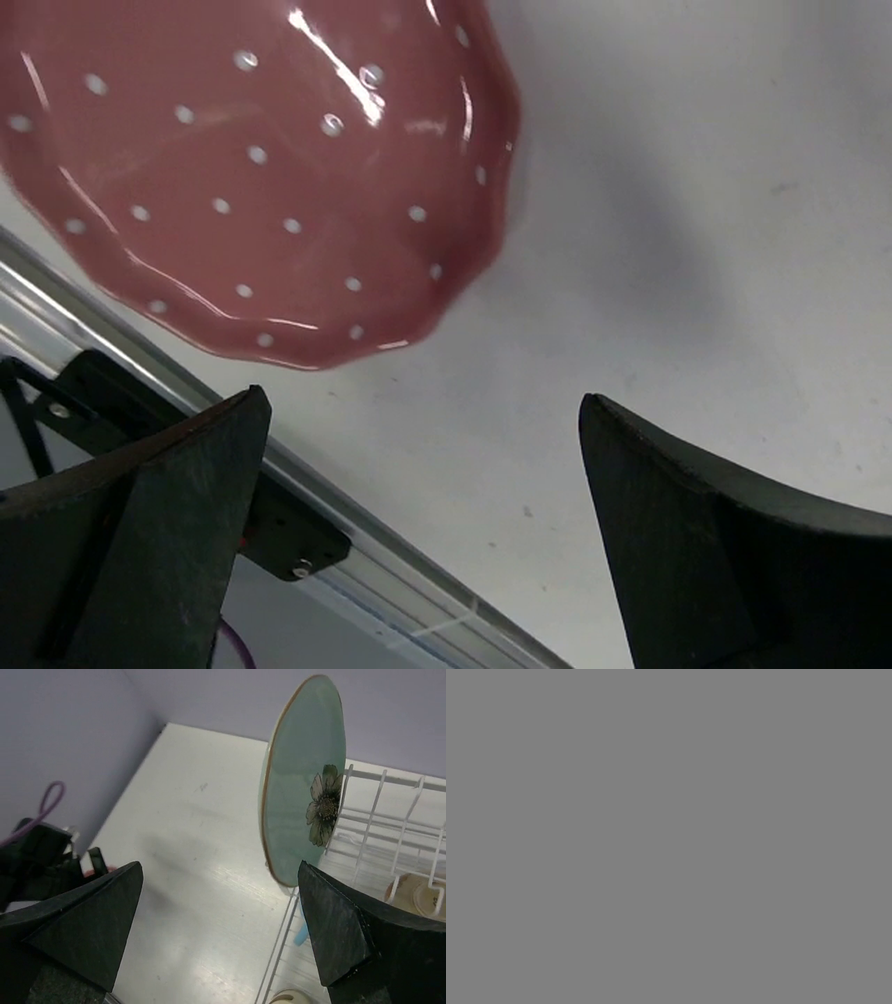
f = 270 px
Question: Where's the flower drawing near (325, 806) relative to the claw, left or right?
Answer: Right

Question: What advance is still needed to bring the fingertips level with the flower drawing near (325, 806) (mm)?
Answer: 163mm

